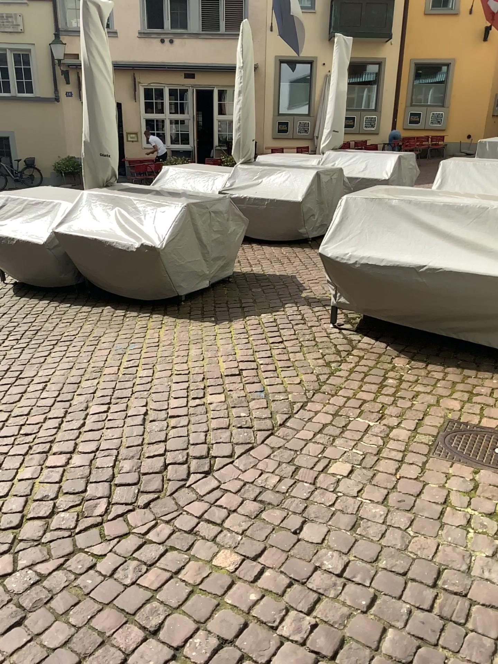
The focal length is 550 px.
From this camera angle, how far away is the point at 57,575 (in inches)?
77.2

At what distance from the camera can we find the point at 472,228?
11.0 feet

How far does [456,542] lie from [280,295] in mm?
3096

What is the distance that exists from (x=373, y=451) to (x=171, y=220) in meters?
2.88

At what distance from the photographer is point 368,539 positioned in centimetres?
202

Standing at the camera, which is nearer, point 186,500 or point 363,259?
point 186,500

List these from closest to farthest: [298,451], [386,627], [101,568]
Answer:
[386,627] → [101,568] → [298,451]

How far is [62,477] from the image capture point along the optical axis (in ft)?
8.20

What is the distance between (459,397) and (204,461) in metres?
1.43

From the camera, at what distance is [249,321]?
4.28m

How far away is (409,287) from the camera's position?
339cm

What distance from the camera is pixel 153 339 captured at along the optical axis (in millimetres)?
4062

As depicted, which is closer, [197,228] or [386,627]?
[386,627]

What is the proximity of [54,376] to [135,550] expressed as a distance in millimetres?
1804

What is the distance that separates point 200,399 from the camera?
312 cm

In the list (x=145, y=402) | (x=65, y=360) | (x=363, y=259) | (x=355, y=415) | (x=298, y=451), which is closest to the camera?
(x=298, y=451)

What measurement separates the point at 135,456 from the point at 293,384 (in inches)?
41.7

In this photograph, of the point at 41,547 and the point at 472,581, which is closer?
the point at 472,581

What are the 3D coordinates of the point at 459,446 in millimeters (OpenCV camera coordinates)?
(969, 557, 2535)

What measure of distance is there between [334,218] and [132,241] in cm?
178

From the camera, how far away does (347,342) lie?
3775 mm

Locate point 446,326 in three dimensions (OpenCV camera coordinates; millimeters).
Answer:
(1251, 13, 3488)

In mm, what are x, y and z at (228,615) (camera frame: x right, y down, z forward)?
(-62, 917, 1746)
